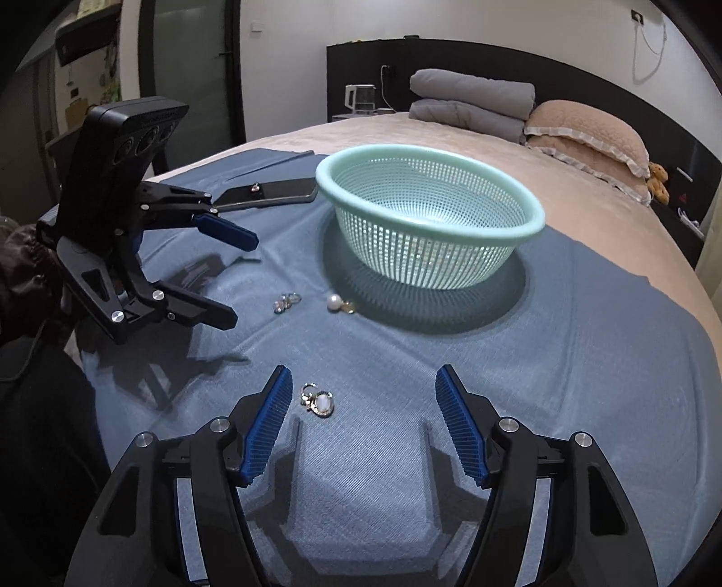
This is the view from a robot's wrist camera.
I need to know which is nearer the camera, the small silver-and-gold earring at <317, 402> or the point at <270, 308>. The small silver-and-gold earring at <317, 402>.
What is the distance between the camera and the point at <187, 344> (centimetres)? Around 18.4 centimeters.
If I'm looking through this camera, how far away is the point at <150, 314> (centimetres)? Around 11.9 centimeters.
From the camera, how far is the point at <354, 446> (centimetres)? Around 13.9 centimeters.
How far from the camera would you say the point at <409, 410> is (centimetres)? Around 15.5 centimeters.
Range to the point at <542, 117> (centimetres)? Around 87.0 centimeters.
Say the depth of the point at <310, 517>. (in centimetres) Around 10.9 centimeters.
